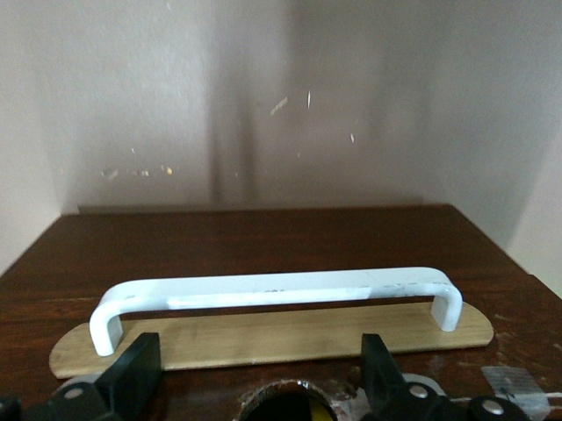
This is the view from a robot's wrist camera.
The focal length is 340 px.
- Distance, the surface at 204,202 to the white bar handle at 282,287?
- ~160 mm.
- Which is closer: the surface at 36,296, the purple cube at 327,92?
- There isn't a purple cube in this view.
- Report the depth value at the pale wood plate at 263,338.
- ~165 mm.
